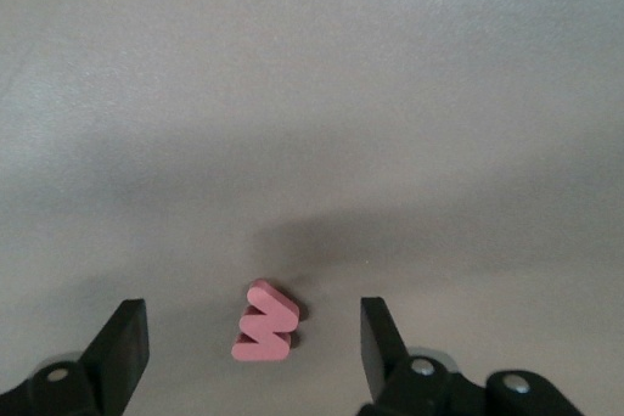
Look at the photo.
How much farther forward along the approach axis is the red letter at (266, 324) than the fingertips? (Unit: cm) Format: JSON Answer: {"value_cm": 3.7}
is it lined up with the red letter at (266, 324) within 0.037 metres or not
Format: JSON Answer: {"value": true}
